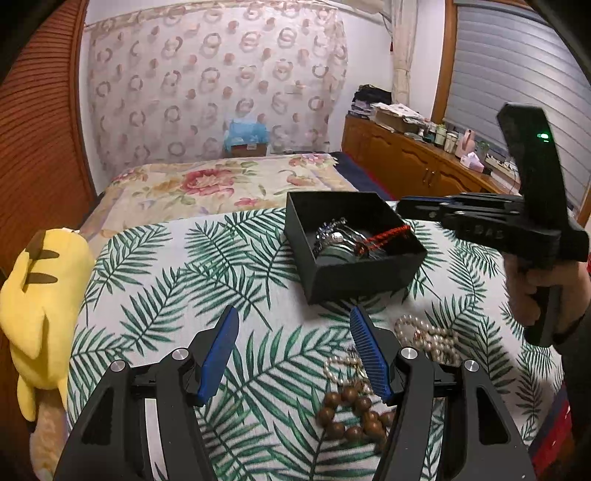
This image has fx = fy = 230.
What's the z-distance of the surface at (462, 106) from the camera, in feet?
about 3.9 feet
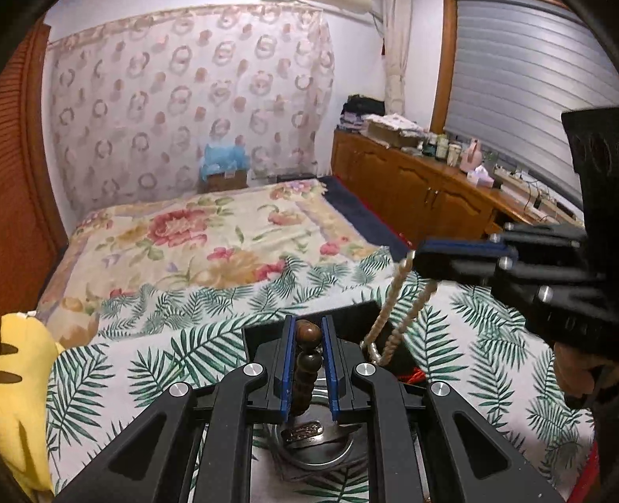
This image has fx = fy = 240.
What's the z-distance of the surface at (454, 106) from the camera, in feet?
about 4.5 feet
